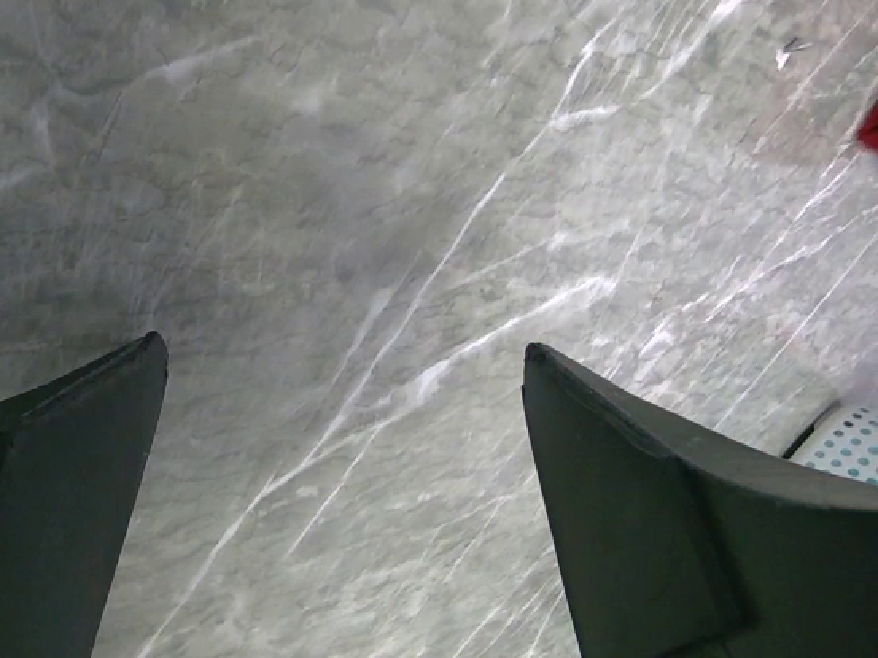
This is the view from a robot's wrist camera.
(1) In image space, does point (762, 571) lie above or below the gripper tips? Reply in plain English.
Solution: In the image, point (762, 571) is below the gripper tips.
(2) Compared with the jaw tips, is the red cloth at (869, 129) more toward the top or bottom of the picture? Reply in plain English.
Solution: The red cloth at (869, 129) is nearer the top of the picture than the jaw tips.
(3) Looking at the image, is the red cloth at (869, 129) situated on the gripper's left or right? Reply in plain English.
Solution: Right, that's it.
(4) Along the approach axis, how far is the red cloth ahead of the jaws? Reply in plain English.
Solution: Approximately 17.3cm.
